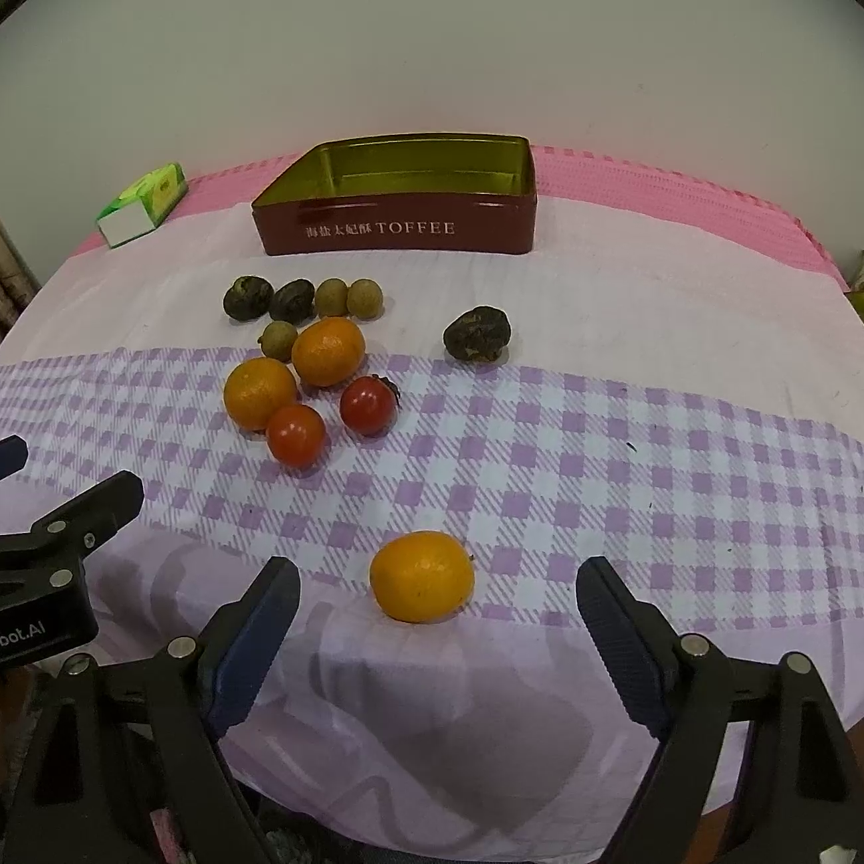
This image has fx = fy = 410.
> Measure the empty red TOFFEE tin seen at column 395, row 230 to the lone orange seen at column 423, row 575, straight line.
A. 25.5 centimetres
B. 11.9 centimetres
A
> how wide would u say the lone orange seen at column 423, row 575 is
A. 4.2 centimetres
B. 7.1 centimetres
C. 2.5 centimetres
A
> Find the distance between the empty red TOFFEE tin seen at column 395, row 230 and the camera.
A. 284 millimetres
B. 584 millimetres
A
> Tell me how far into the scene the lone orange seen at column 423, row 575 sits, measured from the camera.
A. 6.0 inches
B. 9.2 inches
A
